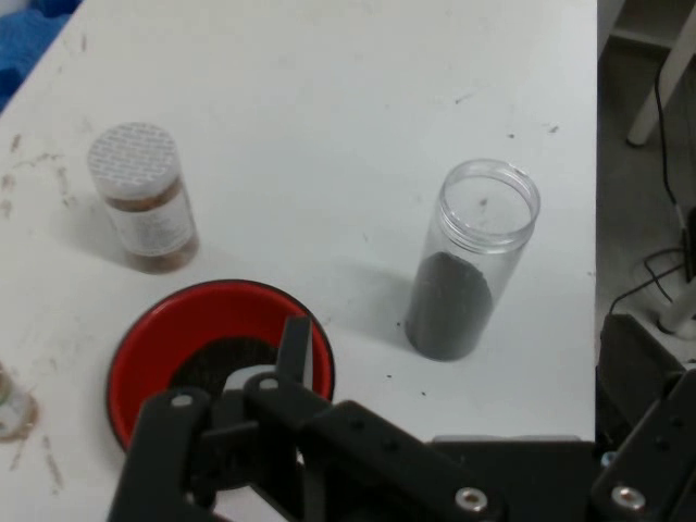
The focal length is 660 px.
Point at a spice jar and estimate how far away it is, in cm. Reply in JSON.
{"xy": [134, 158], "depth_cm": 48.9}
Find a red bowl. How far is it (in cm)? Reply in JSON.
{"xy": [235, 307], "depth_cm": 50.8}
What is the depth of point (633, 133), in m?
1.406
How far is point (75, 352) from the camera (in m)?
0.525
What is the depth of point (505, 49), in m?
0.763
